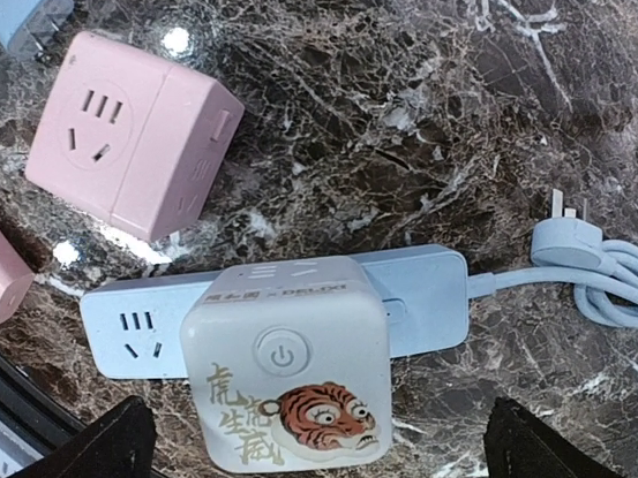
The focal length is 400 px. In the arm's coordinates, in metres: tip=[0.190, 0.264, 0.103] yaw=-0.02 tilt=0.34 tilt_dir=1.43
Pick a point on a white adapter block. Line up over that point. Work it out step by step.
White adapter block: pixel (291, 391)
Where the gripper would land: (320, 412)
Error right in the image ≈ -0.008 m
Error up in the image ≈ 0.008 m
Image right, in the arm's axes = (cos(yaw), sin(yaw)) = (cos(-0.02), sin(-0.02)) = (1.000, -0.020)
Image up, in the arm's axes = (-sin(yaw), cos(yaw)) = (0.020, 1.000)
Move = error right × image right + error up × image up = -0.008 × (1.000, -0.020) + 0.008 × (0.020, 1.000) = (-0.008, 0.008) m
Goal = tip + move = (0.190, 0.264) + (-0.008, 0.008) = (0.182, 0.272) m
Length of the move = √((-0.008)² + 0.008²) = 0.011 m
Lined up before moving (within 0.02 m)? 0.011 < 0.02, so yes
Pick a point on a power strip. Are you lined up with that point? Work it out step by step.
Power strip: pixel (132, 317)
Where the gripper would land: (320, 412)
Error right in the image ≈ -0.081 m
Error up in the image ≈ 0.005 m
Image right, in the arm's axes = (cos(yaw), sin(yaw)) = (cos(-0.02), sin(-0.02)) = (1.000, -0.020)
Image up, in the arm's axes = (-sin(yaw), cos(yaw)) = (0.020, 1.000)
Move = error right × image right + error up × image up = -0.081 × (1.000, -0.020) + 0.005 × (0.020, 1.000) = (-0.081, 0.007) m
Goal = tip + move = (0.190, 0.264) + (-0.081, 0.007) = (0.109, 0.271) m
Length of the move = √((-0.081)² + 0.007²) = 0.081 m
Lined up (within 0.02 m)? 0.081 ≥ 0.02, so no
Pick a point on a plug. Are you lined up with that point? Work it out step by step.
Plug: pixel (24, 6)
Where the gripper would land: (320, 412)
Error right in the image ≈ -0.144 m
Error up in the image ≈ 0.155 m
Image right, in the arm's axes = (cos(yaw), sin(yaw)) = (cos(-0.02), sin(-0.02)) = (1.000, -0.020)
Image up, in the arm's axes = (-sin(yaw), cos(yaw)) = (0.020, 1.000)
Move = error right × image right + error up × image up = -0.144 × (1.000, -0.020) + 0.155 × (0.020, 1.000) = (-0.141, 0.158) m
Goal = tip + move = (0.190, 0.264) + (-0.141, 0.158) = (0.049, 0.422) m
Length of the move = √((-0.141)² + 0.158²) = 0.212 m
Lined up (within 0.02 m)? 0.212 ≥ 0.02, so no
